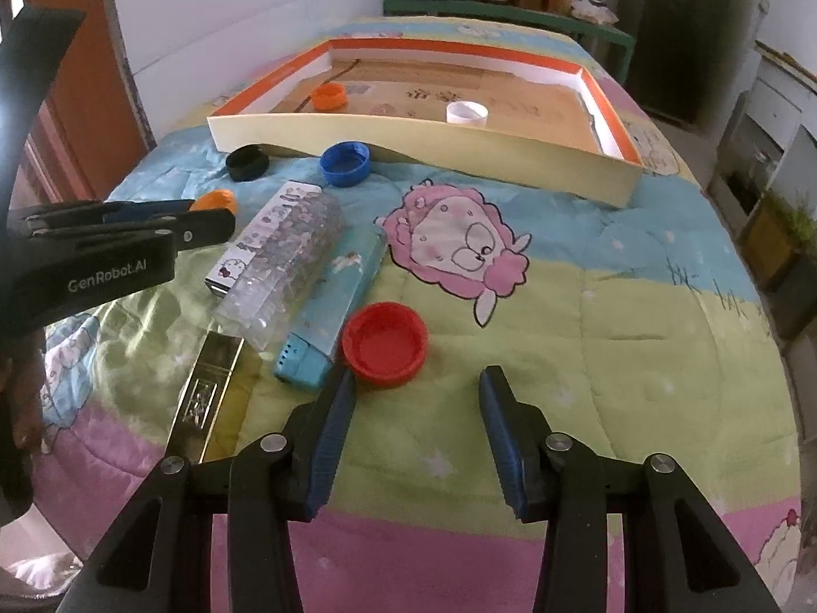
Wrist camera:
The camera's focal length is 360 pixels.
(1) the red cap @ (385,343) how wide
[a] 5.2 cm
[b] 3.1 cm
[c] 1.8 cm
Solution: [b]
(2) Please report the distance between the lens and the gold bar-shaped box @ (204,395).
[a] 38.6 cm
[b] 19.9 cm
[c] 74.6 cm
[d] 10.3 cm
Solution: [d]
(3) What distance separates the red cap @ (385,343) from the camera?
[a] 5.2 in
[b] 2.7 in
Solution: [a]
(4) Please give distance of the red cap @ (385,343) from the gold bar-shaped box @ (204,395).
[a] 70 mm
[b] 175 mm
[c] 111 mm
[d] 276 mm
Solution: [a]
